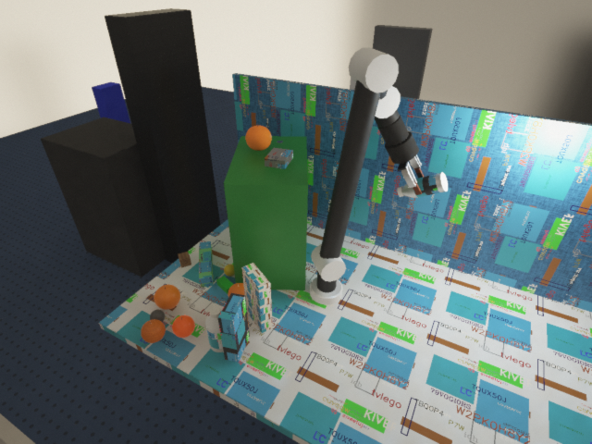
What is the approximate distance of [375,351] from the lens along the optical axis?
103.2 cm

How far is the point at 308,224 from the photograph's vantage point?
154.5 centimetres

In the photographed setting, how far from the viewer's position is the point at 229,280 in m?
1.264

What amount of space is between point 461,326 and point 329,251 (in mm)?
460

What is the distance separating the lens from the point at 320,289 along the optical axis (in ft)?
3.847

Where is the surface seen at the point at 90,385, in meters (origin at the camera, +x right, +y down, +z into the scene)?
(-1.023, 0.811, 1.826)

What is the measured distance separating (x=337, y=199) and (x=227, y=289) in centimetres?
48.3

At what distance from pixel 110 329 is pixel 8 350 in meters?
1.398

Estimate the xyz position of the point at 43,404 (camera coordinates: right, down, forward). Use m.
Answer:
(-1.201, 0.867, 1.744)

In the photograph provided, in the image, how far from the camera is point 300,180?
40.35 inches

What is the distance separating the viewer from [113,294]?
233.3 cm

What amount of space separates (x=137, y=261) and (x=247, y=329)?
161.6cm

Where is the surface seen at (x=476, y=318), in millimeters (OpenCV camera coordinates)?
(557, 298, 1131)

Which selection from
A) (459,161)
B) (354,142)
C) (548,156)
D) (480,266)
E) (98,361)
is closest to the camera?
(354,142)

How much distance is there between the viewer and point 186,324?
104.2cm

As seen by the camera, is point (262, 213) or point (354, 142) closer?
point (354, 142)

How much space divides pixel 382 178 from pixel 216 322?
722 millimetres

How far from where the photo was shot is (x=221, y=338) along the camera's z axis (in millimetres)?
956

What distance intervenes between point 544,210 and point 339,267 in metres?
0.618

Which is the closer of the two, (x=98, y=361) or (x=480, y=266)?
(x=480, y=266)

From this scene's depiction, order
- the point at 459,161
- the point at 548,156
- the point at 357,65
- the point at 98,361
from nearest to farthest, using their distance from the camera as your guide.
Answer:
the point at 357,65, the point at 548,156, the point at 459,161, the point at 98,361

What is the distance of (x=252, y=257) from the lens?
3.772 feet
